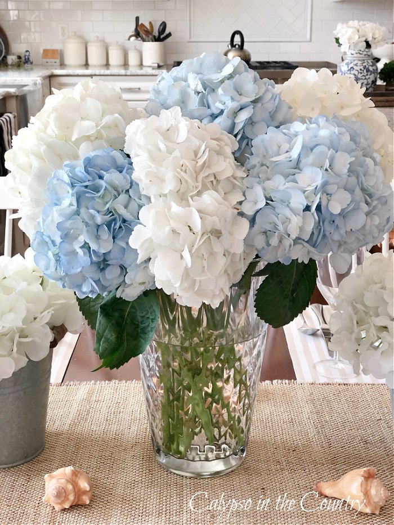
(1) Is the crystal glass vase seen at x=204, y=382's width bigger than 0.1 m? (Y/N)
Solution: Y.
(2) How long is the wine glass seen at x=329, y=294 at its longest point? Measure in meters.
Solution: About 0.23 m.
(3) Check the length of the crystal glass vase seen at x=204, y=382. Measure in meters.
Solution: About 0.28 m.
